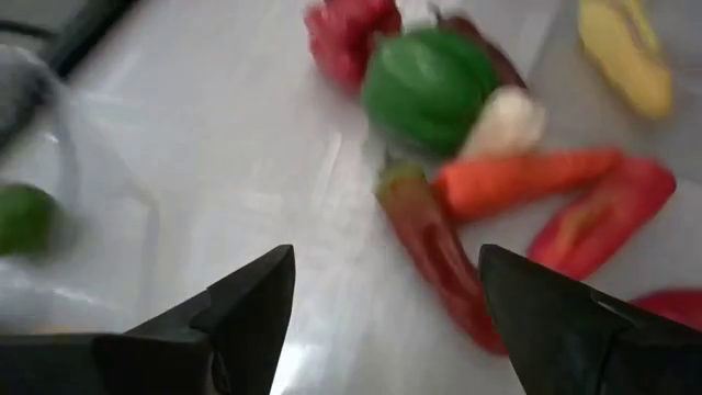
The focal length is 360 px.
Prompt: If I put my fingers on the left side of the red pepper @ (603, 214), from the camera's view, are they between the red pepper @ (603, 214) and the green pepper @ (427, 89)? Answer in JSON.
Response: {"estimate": "yes"}

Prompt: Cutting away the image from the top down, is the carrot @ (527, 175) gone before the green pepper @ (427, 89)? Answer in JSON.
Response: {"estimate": "no"}

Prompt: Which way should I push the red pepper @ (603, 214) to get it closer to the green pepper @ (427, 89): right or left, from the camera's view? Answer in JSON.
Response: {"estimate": "left"}

